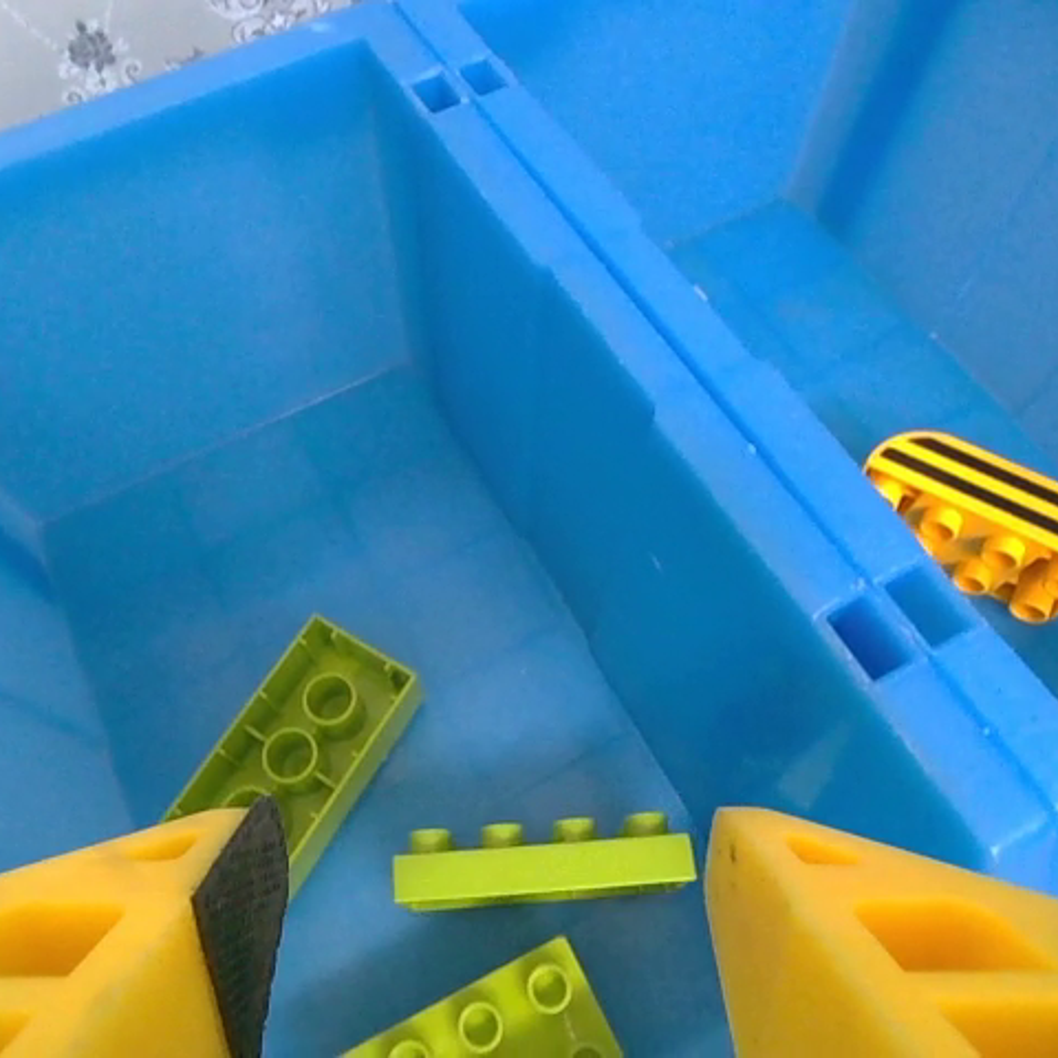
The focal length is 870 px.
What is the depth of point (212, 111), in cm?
18.3
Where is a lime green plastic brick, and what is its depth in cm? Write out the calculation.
Position in the image: (320, 726)
Edges: (241, 713), (360, 792)
Apparent span = √((360 − 241)² + (792 − 713)²) = 143 px
Actual span ≈ 3.5 cm
Depth = focal length × actual span / apparent span = 870 × 3.5 / 143 = 21.3 cm
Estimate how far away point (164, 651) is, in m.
0.239
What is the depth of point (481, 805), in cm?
21.7
